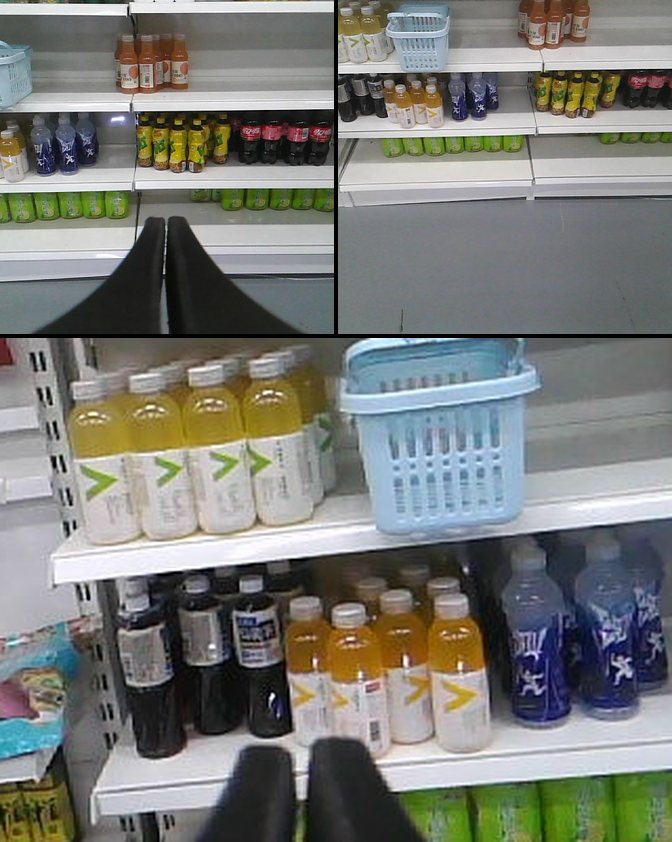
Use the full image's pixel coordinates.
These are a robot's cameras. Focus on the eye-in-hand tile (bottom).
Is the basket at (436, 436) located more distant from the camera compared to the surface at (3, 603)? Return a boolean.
false
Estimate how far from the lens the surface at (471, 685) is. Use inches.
approximately 47.3 in
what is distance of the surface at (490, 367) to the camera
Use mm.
approximately 1140 mm
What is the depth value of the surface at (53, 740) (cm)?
approximately 121.7 cm
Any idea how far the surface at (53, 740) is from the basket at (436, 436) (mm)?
approximately 576 mm
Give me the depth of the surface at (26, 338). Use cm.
approximately 140.9 cm
